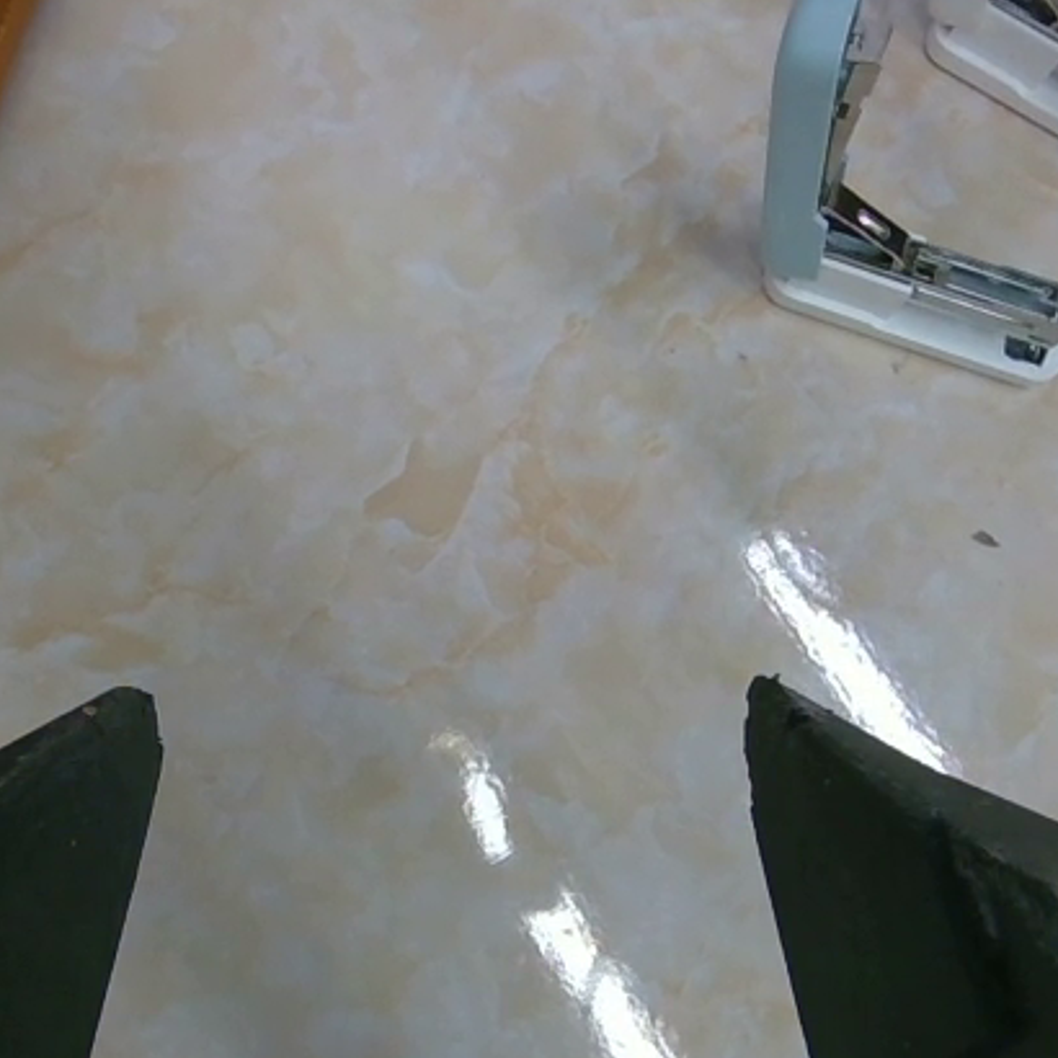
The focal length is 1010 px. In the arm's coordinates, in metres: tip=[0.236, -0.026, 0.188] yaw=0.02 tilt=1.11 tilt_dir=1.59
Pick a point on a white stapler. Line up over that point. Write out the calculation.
White stapler: at (1012, 32)
Going straight down, the gripper lands at: (454, 774)
Offset right in the image ≈ 0.195 m
Offset up in the image ≈ 0.252 m
Image right, in the arm's axes = (cos(yaw), sin(yaw)) = (cos(0.02), sin(0.02)) = (1.000, 0.020)
Image up, in the arm's axes = (-sin(yaw), cos(yaw)) = (-0.020, 1.000)
Move = offset right × image right + offset up × image up = 0.195 × (1.000, 0.020) + 0.252 × (-0.020, 1.000) = (0.190, 0.256) m
New position = tip + move = (0.236, -0.026) + (0.190, 0.256) = (0.426, 0.230) m
Distance to move = √(0.190² + 0.256²) = 0.319 m
Lined up already (within 0.02 m)? 0.319 ≥ 0.02, so no
